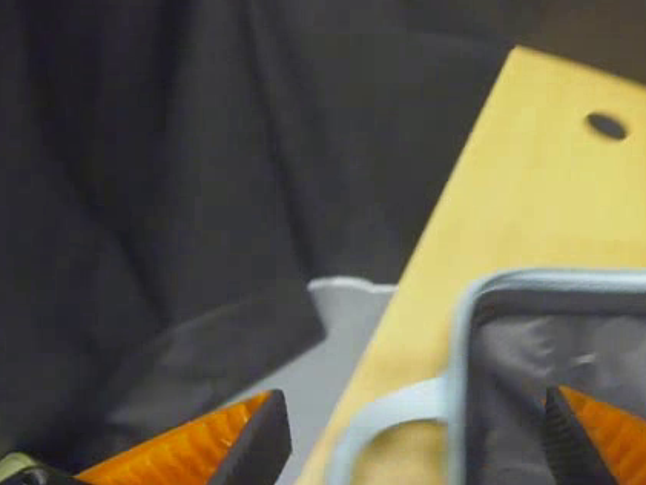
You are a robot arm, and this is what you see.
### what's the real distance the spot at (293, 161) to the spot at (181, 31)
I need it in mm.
approximately 320 mm

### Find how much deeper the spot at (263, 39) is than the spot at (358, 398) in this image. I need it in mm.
approximately 388 mm

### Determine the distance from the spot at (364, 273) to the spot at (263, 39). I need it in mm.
approximately 597 mm

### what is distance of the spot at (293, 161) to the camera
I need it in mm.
approximately 801 mm

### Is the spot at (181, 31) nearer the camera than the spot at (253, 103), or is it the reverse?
the spot at (181, 31)

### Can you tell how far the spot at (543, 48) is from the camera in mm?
approximately 494 mm

